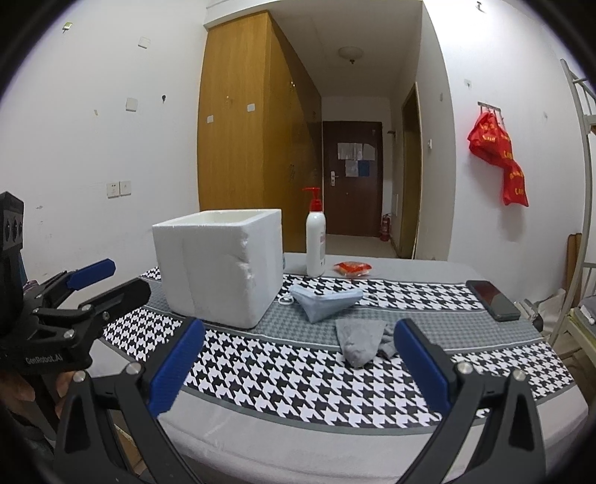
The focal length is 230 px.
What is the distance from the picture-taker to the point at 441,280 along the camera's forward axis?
1.534 ft

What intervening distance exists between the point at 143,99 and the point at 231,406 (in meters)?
1.62

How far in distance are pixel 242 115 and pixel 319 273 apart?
1.44 meters

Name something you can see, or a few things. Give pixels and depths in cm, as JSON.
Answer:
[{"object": "white foam box", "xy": [219, 264], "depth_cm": 30.3}, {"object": "light blue folded cloth", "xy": [323, 300], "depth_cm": 33.6}, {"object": "grey crumpled cloth", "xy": [359, 341], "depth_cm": 26.5}, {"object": "houndstooth-patterned cloth", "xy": [282, 383], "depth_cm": 23.0}, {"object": "white pump bottle", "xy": [316, 240], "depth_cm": 48.9}, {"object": "dark phone", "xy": [492, 300], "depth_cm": 33.2}]

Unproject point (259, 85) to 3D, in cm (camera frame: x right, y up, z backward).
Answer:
(-28.1, 120.6, -130.1)

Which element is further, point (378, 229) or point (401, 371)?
point (378, 229)

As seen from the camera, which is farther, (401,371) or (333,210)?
(333,210)

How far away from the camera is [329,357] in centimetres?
27.3

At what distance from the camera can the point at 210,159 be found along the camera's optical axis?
5.133ft

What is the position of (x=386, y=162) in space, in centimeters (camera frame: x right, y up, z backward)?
(149.8, 154.9, -346.9)

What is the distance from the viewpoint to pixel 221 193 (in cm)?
162.8

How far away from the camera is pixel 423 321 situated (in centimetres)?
32.6

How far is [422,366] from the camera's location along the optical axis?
0.247ft

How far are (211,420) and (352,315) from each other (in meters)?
0.27

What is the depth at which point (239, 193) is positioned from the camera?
1.59m

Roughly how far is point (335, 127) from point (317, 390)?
4.09m

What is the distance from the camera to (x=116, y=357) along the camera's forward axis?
230 mm

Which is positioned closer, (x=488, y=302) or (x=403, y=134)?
(x=488, y=302)
